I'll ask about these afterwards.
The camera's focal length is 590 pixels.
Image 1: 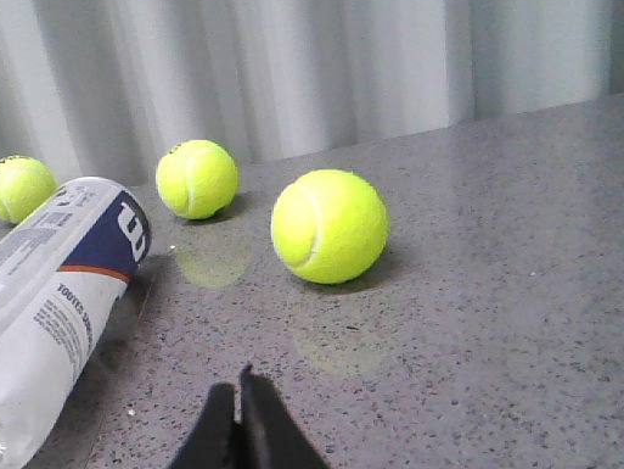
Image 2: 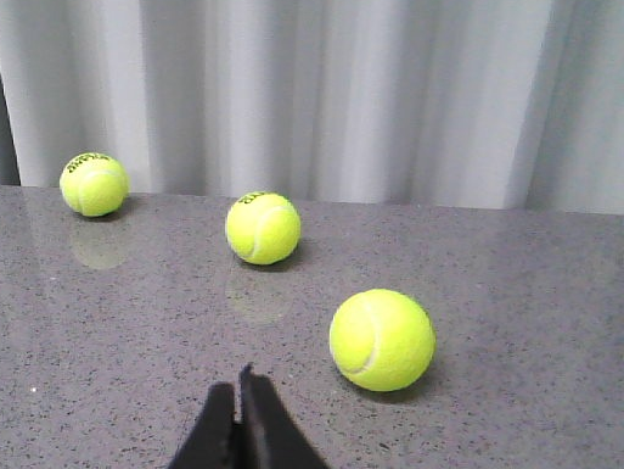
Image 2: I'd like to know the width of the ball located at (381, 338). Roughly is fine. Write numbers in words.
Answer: seven centimetres
